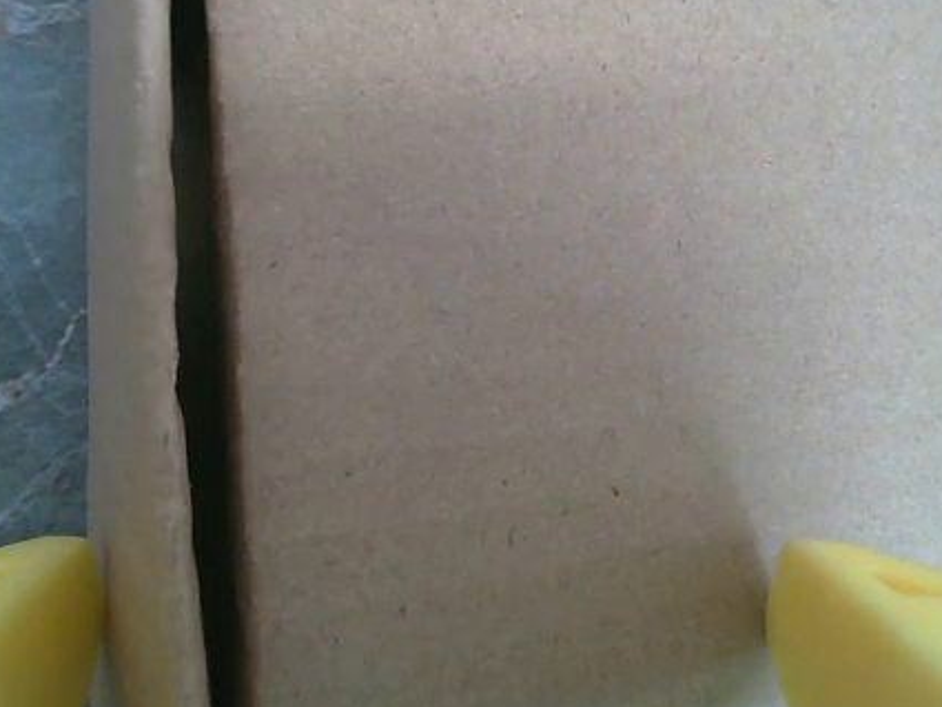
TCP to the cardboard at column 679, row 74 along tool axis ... 0.033m.
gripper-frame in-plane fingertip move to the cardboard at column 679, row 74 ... 0.028m to the right, then 0.047m up.
